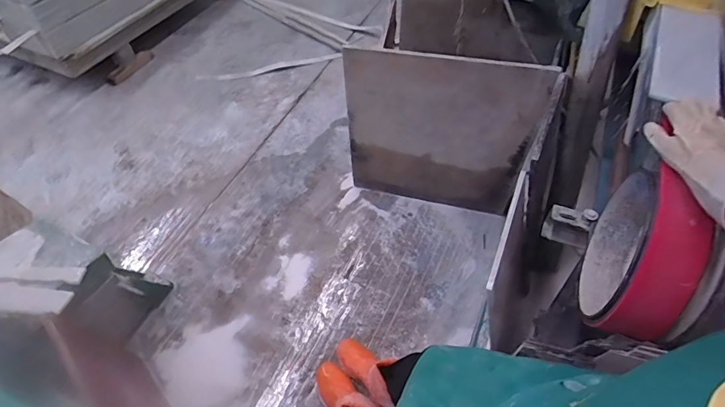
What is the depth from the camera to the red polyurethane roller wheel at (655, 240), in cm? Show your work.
Edges: (672, 168), (591, 327)
True span across the line of sight ≈ 29.7 cm
Span in the image = √((672 - 591)² + (327 - 168)²) = 178 px
Focal length ≈ 410 px
Distance = focal length · true span / span in the image = 410 · 29.7 / 178 = 68.4 cm
